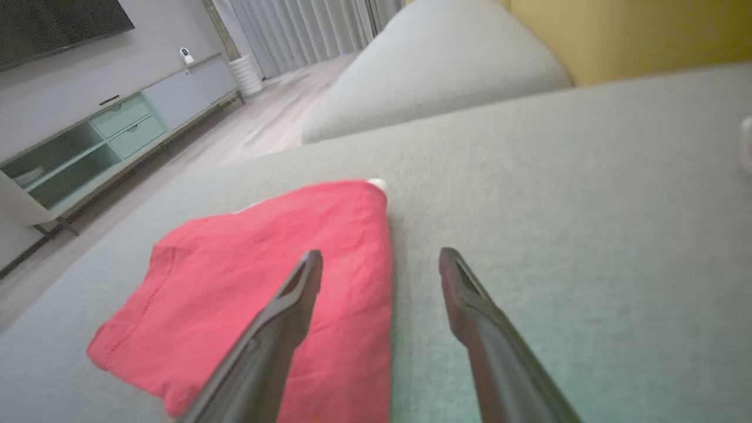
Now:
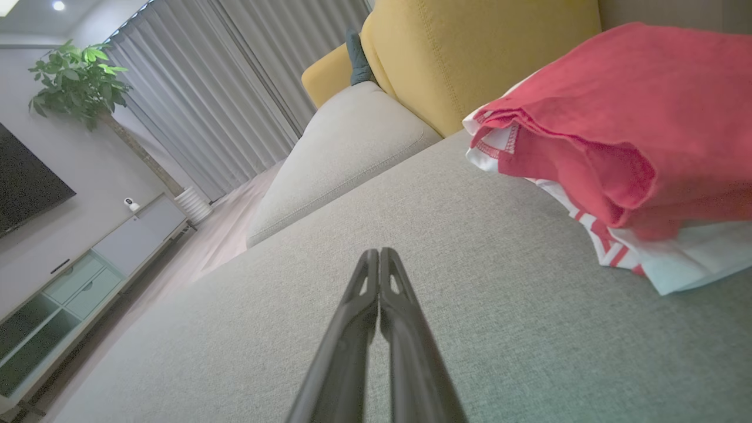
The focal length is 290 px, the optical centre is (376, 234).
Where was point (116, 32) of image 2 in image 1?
out of view
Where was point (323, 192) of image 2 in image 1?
[406, 104]
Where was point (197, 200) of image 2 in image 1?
[251, 72]
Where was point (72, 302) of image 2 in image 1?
[116, 139]
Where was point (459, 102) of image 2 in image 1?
[627, 43]
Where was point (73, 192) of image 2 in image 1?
[131, 25]
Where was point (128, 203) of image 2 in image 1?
[183, 54]
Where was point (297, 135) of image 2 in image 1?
[373, 28]
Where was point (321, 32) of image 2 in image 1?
out of view
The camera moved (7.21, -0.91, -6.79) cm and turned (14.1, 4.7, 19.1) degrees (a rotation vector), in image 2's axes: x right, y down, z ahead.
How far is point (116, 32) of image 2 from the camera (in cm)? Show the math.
In image 1: out of view, so can't triangulate
Depth ≈ 296.9 cm
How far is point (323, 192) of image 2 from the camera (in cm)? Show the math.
In image 1: (406, 104)
Lens distortion: small
With the camera's turn undone = (406, 104) rotated by (-14.1, -4.7, -19.1) degrees = (352, 183)
Parallax in x = 352 - 323 = 29 px
Pixels from centre = 352 - 376 = -24 px
Depth = (focal length * move right - pixels from centre * move ahead) / parallax = (290 * 7.21 - (-24) * (-6.79)) / 29 = (2090.9 - 162.96) / 29 = 1927.94 / 29 = 66.5 cm
